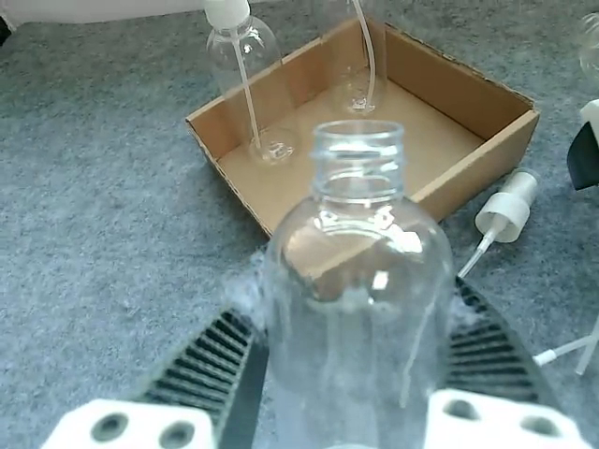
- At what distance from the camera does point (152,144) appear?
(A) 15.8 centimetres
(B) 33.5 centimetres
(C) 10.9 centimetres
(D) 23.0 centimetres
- (B)
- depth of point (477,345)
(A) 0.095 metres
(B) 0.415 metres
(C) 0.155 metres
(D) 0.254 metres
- (A)
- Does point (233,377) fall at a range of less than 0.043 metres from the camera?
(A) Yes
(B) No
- (B)
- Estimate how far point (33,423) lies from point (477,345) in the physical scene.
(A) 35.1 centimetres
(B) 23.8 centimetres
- (B)
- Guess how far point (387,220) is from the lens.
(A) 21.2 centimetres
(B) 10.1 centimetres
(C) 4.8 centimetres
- (B)
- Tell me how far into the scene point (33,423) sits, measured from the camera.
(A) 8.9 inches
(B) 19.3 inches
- (A)
